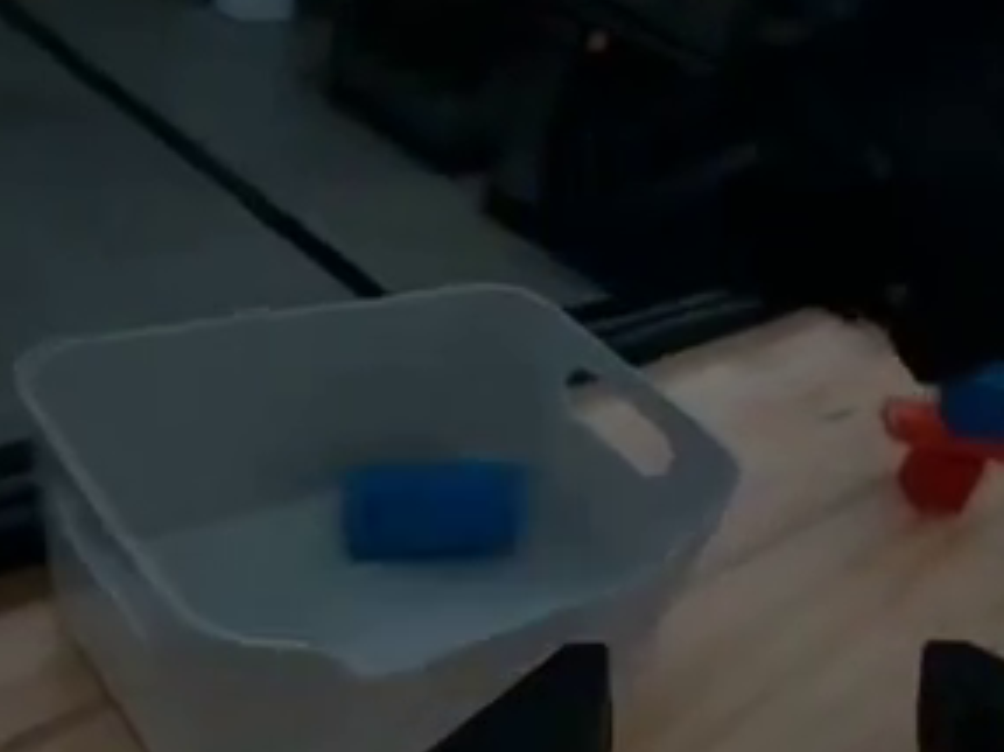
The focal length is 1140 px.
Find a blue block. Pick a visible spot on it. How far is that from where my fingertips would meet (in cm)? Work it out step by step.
Where the fingertips would meet: at (774, 702), depth ≈ 11.0 cm
Blue block: at (432, 508), depth ≈ 41.4 cm
Ahead = object depth - fingertip depth = 41.4 - 11.0 = 30.4 cm
Right of the fingertips ≈ -9.7 cm
Down from the fingertips ≈ -1.8 cm
Distance = sqrt(ahead^2 + right^2 + down^2) = sqrt(30.4^2 + (-9.7)^2 + (-1.8)^2) = 32.0 cm
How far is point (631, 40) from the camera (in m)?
2.41
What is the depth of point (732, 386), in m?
0.61
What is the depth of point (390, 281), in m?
2.38
